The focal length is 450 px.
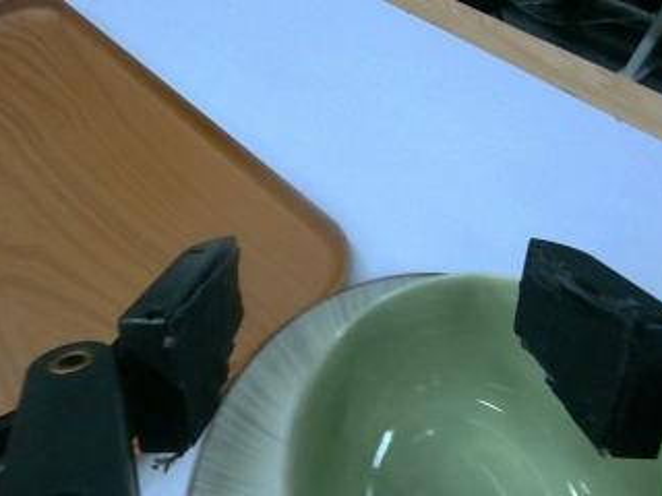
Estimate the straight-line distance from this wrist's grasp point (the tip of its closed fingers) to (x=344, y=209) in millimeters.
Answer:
152

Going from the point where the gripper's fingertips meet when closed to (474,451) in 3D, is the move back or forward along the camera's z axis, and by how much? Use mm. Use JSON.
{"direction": "forward", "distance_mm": 61}

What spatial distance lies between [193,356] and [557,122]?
330 mm

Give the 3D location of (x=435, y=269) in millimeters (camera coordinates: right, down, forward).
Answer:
(56, 12, 240)

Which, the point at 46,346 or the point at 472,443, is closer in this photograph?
the point at 472,443

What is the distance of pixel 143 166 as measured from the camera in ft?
0.886

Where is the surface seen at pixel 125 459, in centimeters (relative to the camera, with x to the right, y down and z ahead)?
(-2.3, 2.3, 4.9)

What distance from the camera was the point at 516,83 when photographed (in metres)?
0.351

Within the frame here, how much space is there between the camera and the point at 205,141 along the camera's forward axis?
0.286 meters

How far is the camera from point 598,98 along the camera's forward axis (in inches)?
14.34

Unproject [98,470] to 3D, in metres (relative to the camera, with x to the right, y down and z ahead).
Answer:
(-0.025, 0.024, 0.048)

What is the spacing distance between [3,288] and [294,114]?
7.82 inches

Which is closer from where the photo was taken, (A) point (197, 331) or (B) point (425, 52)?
(A) point (197, 331)

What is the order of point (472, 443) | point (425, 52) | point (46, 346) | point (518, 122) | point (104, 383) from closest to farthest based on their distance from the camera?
point (104, 383) < point (472, 443) < point (46, 346) < point (518, 122) < point (425, 52)

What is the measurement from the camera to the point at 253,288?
0.222m

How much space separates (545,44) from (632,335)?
1.463ft

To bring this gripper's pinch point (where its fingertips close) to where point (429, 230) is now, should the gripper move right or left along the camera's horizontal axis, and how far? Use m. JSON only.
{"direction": "right", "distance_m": 0.046}

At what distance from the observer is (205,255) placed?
0.087m

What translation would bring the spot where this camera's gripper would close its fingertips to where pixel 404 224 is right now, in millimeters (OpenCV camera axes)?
(32, -20, 145)

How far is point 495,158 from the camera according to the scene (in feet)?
0.974

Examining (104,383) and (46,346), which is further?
(46,346)

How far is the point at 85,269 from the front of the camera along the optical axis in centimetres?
22.4

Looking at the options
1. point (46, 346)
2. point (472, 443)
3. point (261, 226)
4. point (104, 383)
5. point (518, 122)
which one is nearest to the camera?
point (104, 383)

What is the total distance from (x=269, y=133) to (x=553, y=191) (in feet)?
0.609

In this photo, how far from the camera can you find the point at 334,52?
36.3 cm

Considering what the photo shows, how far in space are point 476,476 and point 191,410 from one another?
139 millimetres
